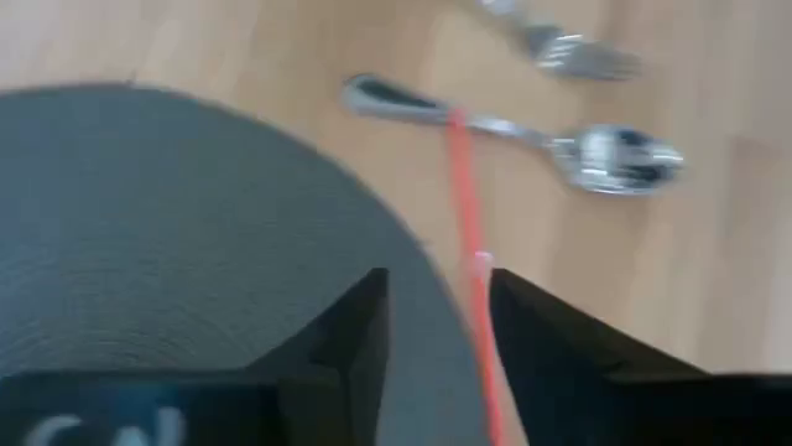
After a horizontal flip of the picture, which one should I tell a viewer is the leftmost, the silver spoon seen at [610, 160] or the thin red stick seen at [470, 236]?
the silver spoon

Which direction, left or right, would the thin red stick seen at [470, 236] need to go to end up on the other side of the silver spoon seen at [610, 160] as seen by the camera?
right

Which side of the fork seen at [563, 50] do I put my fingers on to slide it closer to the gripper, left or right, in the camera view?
right

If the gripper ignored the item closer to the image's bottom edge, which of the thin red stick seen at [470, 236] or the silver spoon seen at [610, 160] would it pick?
the silver spoon

